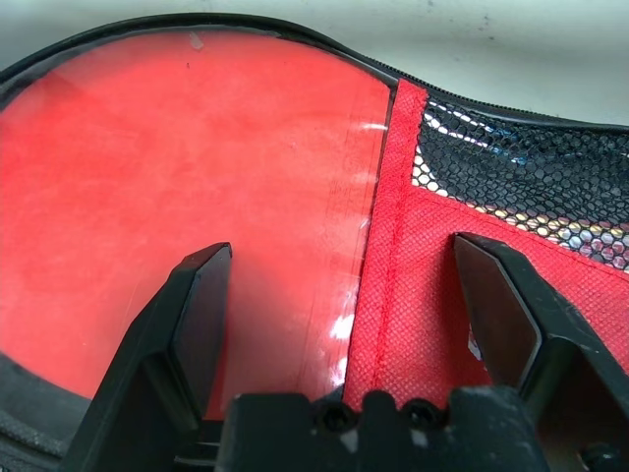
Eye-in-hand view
Input: Give the depth of point x=72, y=131 relative to the camera.
Output: roughly 5.7 in
Input: Could you check if point x=452, y=358 is closer to the camera than 10 in?
Output: yes
Input: How far is point x=35, y=95 away from point x=452, y=358?
Output: roughly 7.0 in
Input: Of point x=317, y=88 and point x=390, y=406, which one is farther from the camera?
Output: point x=317, y=88
Input: Guess how far point x=35, y=95 is from the lens.
Output: roughly 5.8 in
